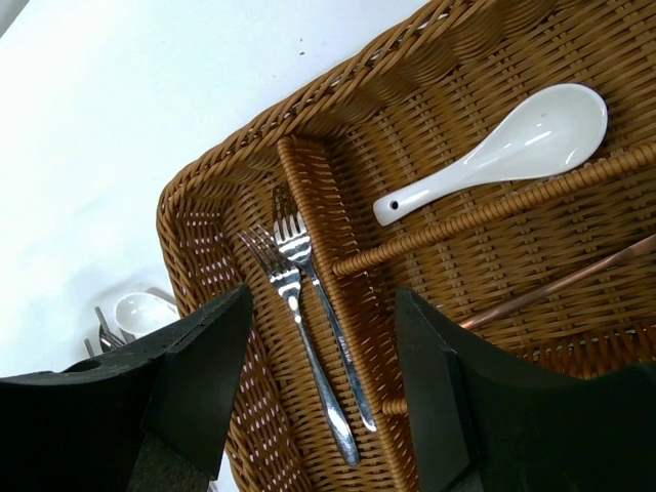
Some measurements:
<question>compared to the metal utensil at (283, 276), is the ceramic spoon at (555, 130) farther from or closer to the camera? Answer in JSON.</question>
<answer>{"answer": "closer"}</answer>
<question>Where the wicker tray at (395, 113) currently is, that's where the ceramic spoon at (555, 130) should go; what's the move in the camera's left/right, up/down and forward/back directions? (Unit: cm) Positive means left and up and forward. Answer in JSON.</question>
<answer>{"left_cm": 7, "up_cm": 3, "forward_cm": 6}</answer>
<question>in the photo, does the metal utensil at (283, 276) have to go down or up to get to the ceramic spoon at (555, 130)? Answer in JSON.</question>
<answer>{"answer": "up"}</answer>
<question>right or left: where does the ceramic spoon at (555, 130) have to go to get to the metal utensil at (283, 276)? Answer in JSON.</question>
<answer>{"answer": "left"}</answer>
